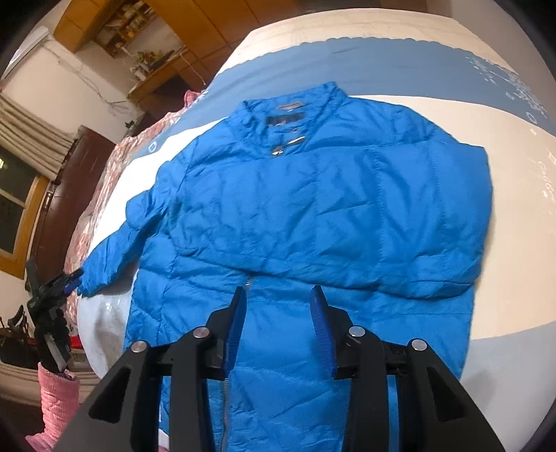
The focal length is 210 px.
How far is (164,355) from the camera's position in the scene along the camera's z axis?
0.065 metres

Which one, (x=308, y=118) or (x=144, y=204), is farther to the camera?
(x=144, y=204)

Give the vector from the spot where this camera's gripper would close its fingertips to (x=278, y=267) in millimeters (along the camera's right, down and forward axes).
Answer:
(-1, -6, 74)

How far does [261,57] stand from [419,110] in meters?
0.455

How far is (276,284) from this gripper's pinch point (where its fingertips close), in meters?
0.072

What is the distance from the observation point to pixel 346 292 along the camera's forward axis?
17.2 centimetres

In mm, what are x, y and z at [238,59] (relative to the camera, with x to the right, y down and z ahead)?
(-125, -560, 495)

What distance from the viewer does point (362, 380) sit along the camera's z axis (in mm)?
51

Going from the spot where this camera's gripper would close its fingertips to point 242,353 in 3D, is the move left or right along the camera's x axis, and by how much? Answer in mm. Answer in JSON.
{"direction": "left", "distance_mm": 35}

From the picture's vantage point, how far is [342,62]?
30.9cm

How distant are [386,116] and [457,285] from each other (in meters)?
0.213

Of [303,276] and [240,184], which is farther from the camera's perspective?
[240,184]

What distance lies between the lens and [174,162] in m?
0.344

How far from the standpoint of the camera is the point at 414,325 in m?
0.138

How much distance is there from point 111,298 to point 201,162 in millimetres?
370

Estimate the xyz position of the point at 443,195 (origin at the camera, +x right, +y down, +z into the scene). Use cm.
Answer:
(15.2, -3.7, 14.9)

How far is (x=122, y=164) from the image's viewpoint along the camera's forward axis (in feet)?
4.485

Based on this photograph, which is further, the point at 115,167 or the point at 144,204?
the point at 115,167

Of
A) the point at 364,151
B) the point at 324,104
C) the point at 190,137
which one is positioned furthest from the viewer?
the point at 190,137

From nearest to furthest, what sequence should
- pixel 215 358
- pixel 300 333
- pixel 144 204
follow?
pixel 215 358
pixel 300 333
pixel 144 204

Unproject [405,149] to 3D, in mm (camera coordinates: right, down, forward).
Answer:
(139, -94, 187)

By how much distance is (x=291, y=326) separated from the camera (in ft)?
0.583

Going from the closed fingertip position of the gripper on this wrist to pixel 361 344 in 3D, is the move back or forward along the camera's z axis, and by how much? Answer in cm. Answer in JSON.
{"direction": "back", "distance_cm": 6.2}

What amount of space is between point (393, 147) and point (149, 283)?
374 millimetres

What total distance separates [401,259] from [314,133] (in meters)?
0.187

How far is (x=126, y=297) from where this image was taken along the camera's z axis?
341 millimetres

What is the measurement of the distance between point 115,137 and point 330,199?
8.869 feet
